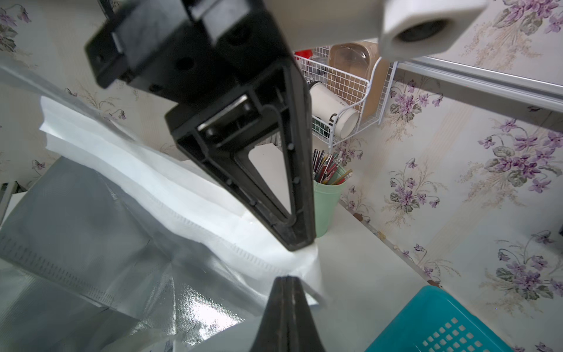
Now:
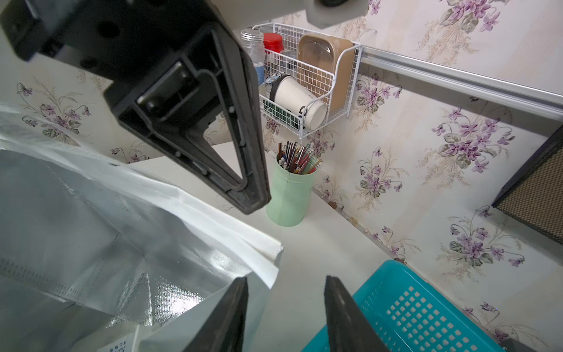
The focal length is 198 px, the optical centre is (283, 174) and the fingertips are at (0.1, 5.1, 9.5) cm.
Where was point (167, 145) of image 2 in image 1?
[219, 171]
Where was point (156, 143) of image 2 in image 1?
[208, 168]
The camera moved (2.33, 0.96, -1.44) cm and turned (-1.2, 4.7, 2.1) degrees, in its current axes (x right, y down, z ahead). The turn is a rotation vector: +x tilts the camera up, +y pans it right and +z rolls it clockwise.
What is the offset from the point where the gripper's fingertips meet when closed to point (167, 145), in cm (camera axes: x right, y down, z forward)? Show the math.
In image 1: (219, 171)
Lens distortion: small
Corrected for the turn = (219, 171) rotated by (1.2, -4.7, -2.1) degrees = (200, 169)
Shift in x = 200 − 167 = 33 px
Pixels from centre = 200 − 283 = -83 px
Depth = (focal length × move right − pixels from centre × move ahead) ÷ shift = (198 × 2.33 − (-83) × (-1.44)) ÷ 33 = (461.34 − 119.52) ÷ 33 = 341.82 ÷ 33 = 10.4 cm
Right of the camera = (x − centre x) × depth ÷ focal length = (167 − 283) × 10.4 ÷ 198 = -6.1 cm
Down from the camera = (y − centre y) × depth ÷ focal length = (145 − 174) × 10.4 ÷ 198 = -1.5 cm
From the fingertips = (right, down, depth) − fingertips = (-6.1, -1.5, 10.4) − (0.1, 5.1, 9.5) = (-6.2, -6.6, 0.9) cm
Would closing now pinch that exact spot? no
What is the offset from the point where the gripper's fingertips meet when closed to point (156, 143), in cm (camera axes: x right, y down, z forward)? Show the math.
In image 1: (208, 168)
Lens distortion: small
Corrected for the turn = (208, 168) rotated by (1.2, -4.7, -2.1) degrees = (188, 167)
Shift in x = 188 − 156 = 32 px
Pixels from centre = 188 − 283 = -95 px
Depth = (focal length × move right − pixels from centre × move ahead) ÷ shift = (198 × 2.33 − (-95) × (-1.44)) ÷ 32 = (461.34 − 136.8) ÷ 32 = 324.54 ÷ 32 = 10.1 cm
Right of the camera = (x − centre x) × depth ÷ focal length = (156 − 283) × 10.1 ÷ 198 = -6.5 cm
Down from the camera = (y − centre y) × depth ÷ focal length = (143 − 174) × 10.1 ÷ 198 = -1.6 cm
From the fingertips = (right, down, depth) − fingertips = (-6.5, -1.6, 10.1) − (0.1, 5.1, 9.5) = (-6.6, -6.7, 0.6) cm
Would closing now pinch that exact spot? no
